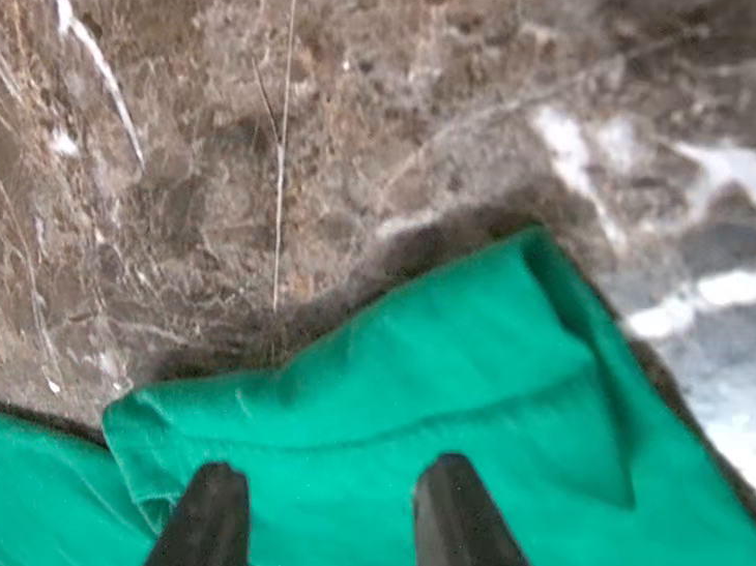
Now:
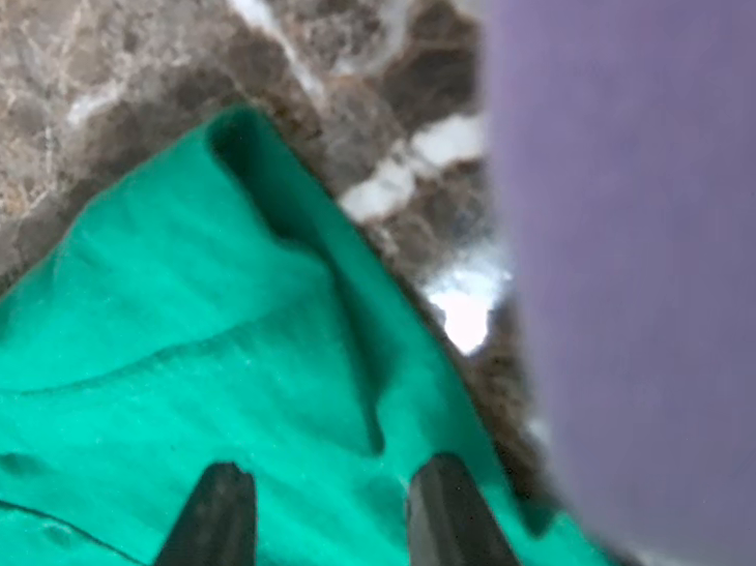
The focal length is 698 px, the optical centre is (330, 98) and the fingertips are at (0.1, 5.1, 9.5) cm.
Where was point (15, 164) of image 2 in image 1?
[310, 260]
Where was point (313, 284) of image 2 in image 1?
[581, 368]
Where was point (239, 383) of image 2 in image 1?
[503, 446]
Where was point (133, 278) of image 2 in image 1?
[422, 356]
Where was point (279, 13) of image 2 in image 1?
[597, 182]
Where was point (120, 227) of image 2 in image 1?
[423, 315]
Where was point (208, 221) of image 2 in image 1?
[510, 315]
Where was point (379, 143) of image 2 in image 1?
[667, 283]
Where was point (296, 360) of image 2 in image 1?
[561, 428]
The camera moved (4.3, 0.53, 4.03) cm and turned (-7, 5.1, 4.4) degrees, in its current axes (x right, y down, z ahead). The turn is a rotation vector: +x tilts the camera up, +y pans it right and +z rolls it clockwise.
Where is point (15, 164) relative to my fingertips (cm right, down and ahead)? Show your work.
Same point in image 1: (310, 260)
Lens distortion: small
Without the rotation = (310, 260) rotated by (7, -5.1, -4.4) degrees = (258, 176)
Disparity in x = 258 - 15 = 243 px
Pixels from centre = 258 - 330 = -72 px
Depth = (focal length · move right - pixels from centre · move ahead) / disparity = (698 · 4.3 - (-72) · 4.03) / 243 = (3001.4 - (-290.16)) / 243 = 3291.56 / 243 = 13.5 cm
Right of the camera = (x - centre x) · depth / focal length = (15 - 330) · 13.5 / 698 = -6.1 cm
Down from the camera = (y - centre y) · depth / focal length = (164 - 98) · 13.5 / 698 = 1.3 cm
From the fingertips = (right, down, depth) - fingertips = (-6.1, 1.3, 13.5) - (0.1, 5.1, 9.5) = (-6.2, -3.8, 4.0) cm
Would the fingertips close on that exact spot? no
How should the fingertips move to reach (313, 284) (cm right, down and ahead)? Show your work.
Same point in image 1: (581, 368)
Lens distortion: small
Without the rotation = (581, 368) rotated by (7, -5.1, -4.4) degrees = (521, 252)
Disparity in x = 521 - 313 = 208 px
Pixels from centre = 521 - 330 = 191 px
Depth = (focal length · move right - pixels from centre · move ahead) / disparity = (698 · 4.3 - 191 · 4.03) / 208 = (3001.4 - 769.73) / 208 = 2231.67 / 208 = 10.7 cm
Right of the camera ≈ -0.3 cm
Down from the camera ≈ 2.7 cm
From the fingertips = (right, down, depth) - fingertips = (-0.3, 2.7, 10.7) - (0.1, 5.1, 9.5) = (-0.4, -2.4, 1.2) cm
Would the fingertips close on that exact spot? no
